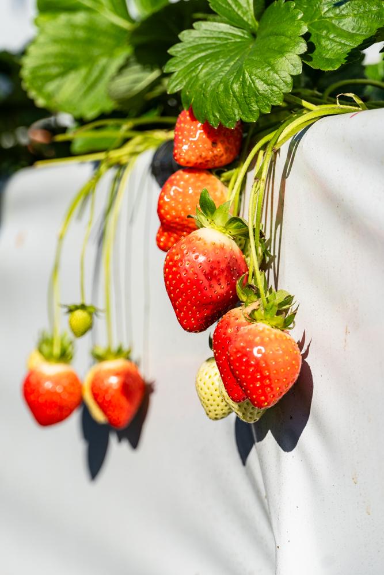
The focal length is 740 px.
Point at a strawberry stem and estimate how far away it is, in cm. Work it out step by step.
Position in the image: (110, 246)
Edges: (108, 347), (130, 158)
Size in pixels = √((130 - 108)² + (347 - 158)²) = 190 px
Real size ≈ 9.9 cm
Distance from the camera = focal length · real size / size in pixels = 740 · 9.9 / 190 = 38.6 cm
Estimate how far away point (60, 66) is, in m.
0.42
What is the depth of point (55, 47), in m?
0.42
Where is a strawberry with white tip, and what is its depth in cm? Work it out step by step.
Position in the image: (51, 382)
Edges: (51, 337), (51, 424)
Size in pixels = 424 - 337 = 87 px
Real size ≈ 4.6 cm
Distance from the camera = focal length · real size / size in pixels = 740 · 4.6 / 87 = 39.1 cm
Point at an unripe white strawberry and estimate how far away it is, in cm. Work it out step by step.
Position in the image: (211, 390)
Edges: (204, 361), (218, 418)
Size in pixels = √((218 - 204)² + (418 - 361)²) = 59 px
Real size ≈ 2.3 cm
Distance from the camera = focal length · real size / size in pixels = 740 · 2.3 / 59 = 28.8 cm
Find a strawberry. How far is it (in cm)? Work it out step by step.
Position in the image: (205, 267)
Edges: (190, 330), (223, 204)
Size in pixels = √((223 - 190)² + (330 - 204)²) = 130 px
Real size ≈ 4.6 cm
Distance from the camera = focal length · real size / size in pixels = 740 · 4.6 / 130 = 26.2 cm
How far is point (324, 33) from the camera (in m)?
0.28
